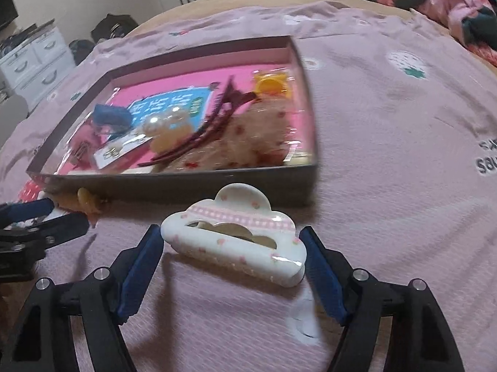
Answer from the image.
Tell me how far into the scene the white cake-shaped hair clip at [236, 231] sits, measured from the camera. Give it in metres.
0.109 metres
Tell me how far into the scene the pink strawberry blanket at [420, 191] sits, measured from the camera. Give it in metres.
0.114 metres
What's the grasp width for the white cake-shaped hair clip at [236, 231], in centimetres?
4.2 centimetres
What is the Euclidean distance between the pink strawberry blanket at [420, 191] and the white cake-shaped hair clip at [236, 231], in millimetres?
130 millimetres
